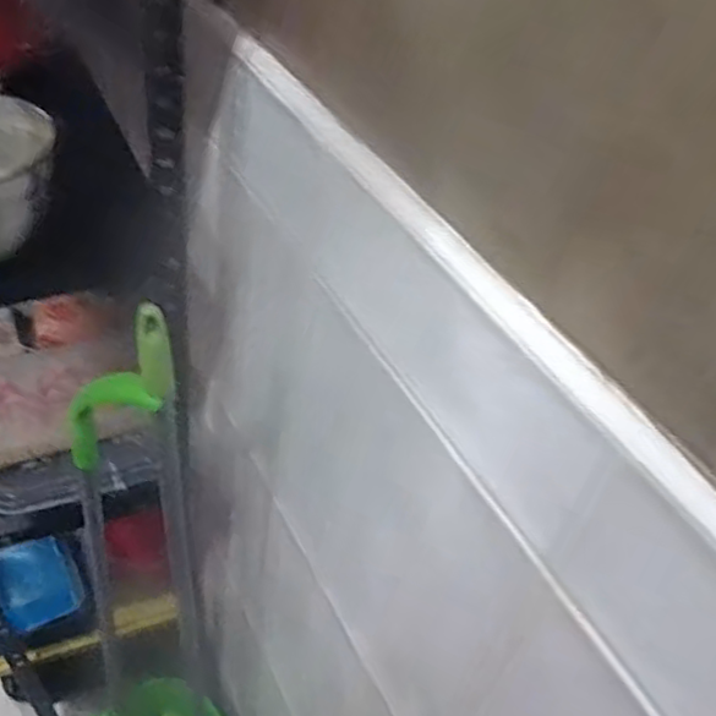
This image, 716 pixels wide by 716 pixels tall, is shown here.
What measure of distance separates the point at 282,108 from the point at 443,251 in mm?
209

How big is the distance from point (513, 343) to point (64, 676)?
107.9 centimetres

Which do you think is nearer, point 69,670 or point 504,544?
point 504,544

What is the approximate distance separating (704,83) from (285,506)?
569mm

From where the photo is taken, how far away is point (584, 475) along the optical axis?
432 mm

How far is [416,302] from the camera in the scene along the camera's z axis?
0.517 meters

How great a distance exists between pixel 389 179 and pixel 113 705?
3.519ft

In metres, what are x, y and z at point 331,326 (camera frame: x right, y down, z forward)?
(-0.026, -0.023, 0.624)

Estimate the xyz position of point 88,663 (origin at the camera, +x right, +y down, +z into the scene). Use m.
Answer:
(-0.448, 0.511, 1.202)

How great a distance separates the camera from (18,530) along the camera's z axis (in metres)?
0.920

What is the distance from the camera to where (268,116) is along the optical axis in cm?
64.3

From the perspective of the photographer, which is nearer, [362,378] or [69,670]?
[362,378]

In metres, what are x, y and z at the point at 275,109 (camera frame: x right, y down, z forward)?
(-0.069, -0.187, 0.627)

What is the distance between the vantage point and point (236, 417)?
0.936 meters

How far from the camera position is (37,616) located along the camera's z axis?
119.5 cm

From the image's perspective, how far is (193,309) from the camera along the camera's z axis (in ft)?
3.090

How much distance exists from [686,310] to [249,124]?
1.380ft

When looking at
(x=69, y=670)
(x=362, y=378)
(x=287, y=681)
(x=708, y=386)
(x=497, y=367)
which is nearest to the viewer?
(x=708, y=386)

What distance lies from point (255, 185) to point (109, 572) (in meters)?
0.786

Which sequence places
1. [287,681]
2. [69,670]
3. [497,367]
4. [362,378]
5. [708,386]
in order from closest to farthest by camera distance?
[708,386] < [497,367] < [362,378] < [287,681] < [69,670]

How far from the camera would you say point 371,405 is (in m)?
0.606

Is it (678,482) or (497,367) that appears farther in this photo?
(497,367)

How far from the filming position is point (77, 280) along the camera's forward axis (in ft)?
2.378
